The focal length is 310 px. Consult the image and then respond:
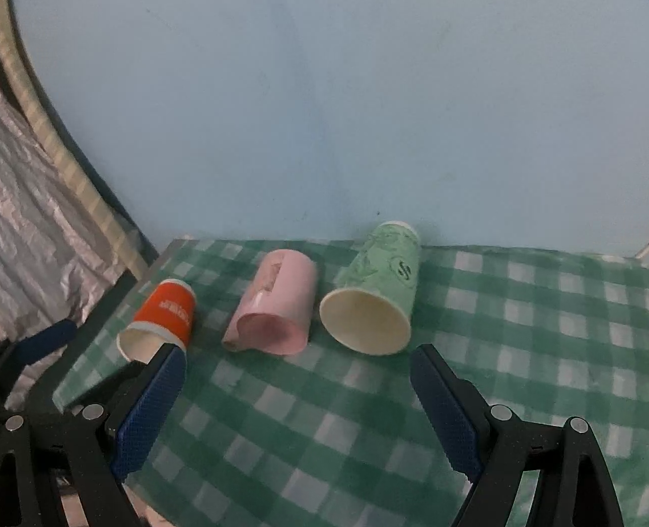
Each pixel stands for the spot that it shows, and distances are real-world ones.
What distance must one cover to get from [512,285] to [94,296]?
75.6cm

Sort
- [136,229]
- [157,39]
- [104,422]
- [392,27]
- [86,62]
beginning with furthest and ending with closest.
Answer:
1. [136,229]
2. [86,62]
3. [157,39]
4. [392,27]
5. [104,422]

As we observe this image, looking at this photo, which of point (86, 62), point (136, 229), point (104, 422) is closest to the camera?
point (104, 422)

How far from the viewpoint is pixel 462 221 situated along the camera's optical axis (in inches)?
13.59

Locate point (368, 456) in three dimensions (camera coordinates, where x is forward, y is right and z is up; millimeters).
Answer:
(222, 40, -160)

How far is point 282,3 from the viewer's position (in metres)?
0.22

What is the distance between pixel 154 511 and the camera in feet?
0.66

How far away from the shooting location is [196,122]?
1.197 feet

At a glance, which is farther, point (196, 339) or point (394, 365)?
point (196, 339)

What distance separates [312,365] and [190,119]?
1.149 ft

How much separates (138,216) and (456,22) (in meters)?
0.66

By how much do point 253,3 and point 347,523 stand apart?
0.48 meters

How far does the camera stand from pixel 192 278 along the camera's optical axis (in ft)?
1.51

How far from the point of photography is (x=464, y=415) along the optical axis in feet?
0.24

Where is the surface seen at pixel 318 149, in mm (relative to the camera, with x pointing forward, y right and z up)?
(344, -5, 132)

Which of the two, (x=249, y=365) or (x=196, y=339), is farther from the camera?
(x=196, y=339)

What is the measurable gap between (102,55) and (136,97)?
0.349ft

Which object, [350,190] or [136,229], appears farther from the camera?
[136,229]

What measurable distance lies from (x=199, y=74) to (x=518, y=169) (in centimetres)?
38.2

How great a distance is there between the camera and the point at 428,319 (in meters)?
0.31

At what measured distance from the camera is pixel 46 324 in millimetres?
432

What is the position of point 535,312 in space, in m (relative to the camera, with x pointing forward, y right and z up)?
(0.275, 0.227, -0.051)

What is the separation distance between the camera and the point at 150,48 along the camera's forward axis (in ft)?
0.95
